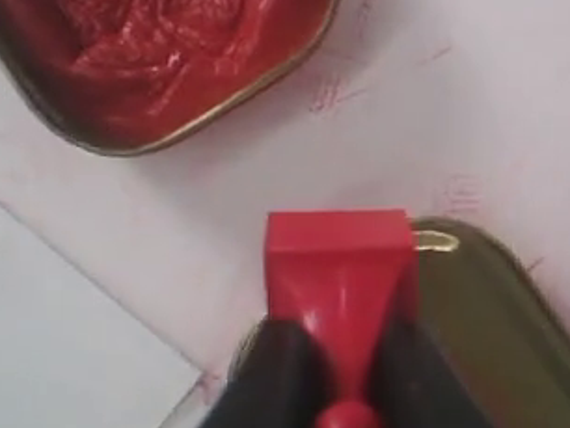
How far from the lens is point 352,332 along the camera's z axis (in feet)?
0.37

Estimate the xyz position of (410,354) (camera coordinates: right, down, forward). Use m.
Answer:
(0.015, 0.017, 0.110)

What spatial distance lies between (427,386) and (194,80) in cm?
13.5

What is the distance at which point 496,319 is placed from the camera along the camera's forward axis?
238 millimetres

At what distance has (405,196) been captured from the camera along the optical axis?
0.24 m

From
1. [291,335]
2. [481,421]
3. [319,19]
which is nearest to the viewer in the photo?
[481,421]

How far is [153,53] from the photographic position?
0.22m

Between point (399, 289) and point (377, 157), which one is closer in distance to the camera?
point (399, 289)

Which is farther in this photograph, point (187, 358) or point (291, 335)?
point (187, 358)

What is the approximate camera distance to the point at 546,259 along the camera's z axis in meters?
0.24

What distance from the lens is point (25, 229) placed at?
0.25m

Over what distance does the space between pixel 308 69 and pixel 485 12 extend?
49mm

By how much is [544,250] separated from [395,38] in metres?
0.07

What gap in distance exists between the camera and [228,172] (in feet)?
0.81

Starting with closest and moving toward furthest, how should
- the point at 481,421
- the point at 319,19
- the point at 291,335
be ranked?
1. the point at 481,421
2. the point at 291,335
3. the point at 319,19

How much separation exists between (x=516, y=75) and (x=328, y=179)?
57mm

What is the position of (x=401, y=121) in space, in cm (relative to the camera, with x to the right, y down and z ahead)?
(3.1, -2.5, 24.3)

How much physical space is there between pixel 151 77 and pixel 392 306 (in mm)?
123

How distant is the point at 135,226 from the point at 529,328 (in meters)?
0.11

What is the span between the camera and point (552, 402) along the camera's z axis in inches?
9.47

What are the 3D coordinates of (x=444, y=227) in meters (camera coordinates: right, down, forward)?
(0.042, 0.004, 0.240)

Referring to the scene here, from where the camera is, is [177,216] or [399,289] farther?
[177,216]

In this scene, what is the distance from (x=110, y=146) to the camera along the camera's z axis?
0.713 ft
